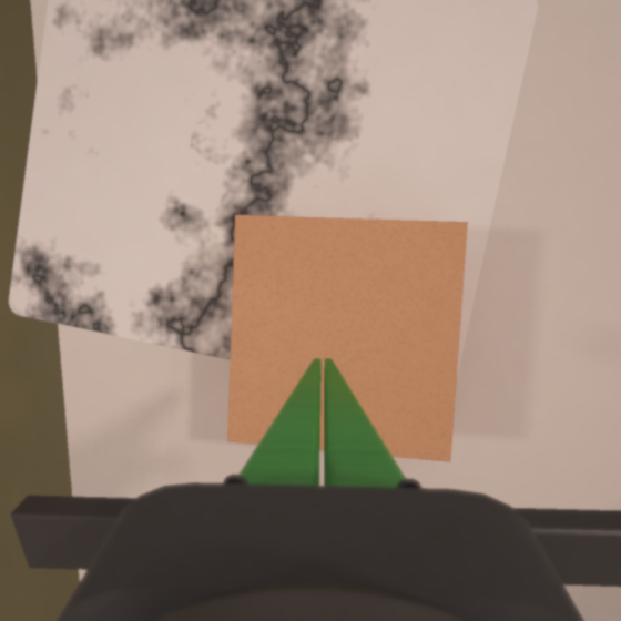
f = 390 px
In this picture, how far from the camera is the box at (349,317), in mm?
241 mm or so.
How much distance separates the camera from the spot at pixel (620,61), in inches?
The spot at pixel (620,61) sits about 10.6 in away.
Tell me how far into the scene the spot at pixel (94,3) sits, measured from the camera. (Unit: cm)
I'd estimate 30.5 cm.
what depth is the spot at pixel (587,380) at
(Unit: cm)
Depth: 28.2 cm.
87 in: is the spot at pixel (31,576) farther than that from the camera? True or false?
false
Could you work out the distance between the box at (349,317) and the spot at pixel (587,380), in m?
The distance is about 0.186 m.
